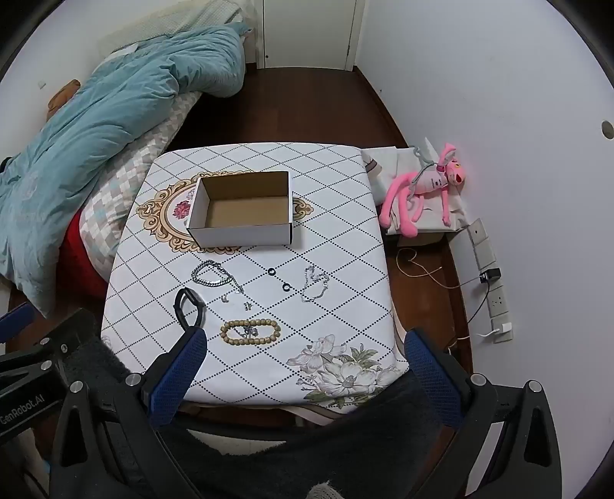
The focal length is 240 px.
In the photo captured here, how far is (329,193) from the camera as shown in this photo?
0.490 meters

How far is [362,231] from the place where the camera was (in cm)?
45.4

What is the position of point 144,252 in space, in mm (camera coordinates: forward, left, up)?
(410, 334, 16)

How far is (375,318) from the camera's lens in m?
0.383

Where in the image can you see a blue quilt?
[96, 115]

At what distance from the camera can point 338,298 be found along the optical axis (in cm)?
39.8

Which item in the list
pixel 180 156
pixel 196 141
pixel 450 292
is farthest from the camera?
pixel 196 141

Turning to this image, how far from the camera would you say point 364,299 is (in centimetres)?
39.7

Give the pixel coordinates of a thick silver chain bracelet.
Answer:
(211,273)

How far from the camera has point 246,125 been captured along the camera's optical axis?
4.161 ft

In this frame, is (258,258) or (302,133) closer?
(258,258)

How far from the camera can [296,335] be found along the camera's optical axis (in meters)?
0.368

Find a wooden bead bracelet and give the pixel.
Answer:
[250,331]

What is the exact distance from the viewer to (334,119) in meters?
1.341

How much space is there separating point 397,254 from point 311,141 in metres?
0.792

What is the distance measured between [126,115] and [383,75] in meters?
1.620

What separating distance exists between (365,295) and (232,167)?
0.409m

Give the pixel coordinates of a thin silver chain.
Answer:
(314, 286)

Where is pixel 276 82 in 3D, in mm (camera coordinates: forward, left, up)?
(1566, 239, 1496)

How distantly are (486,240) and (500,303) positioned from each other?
22.5cm

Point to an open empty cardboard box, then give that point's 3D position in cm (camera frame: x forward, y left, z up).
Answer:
(241, 209), at (45.9, 12.8, 10.2)

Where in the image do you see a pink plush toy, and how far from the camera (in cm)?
(426, 188), 79.6 cm
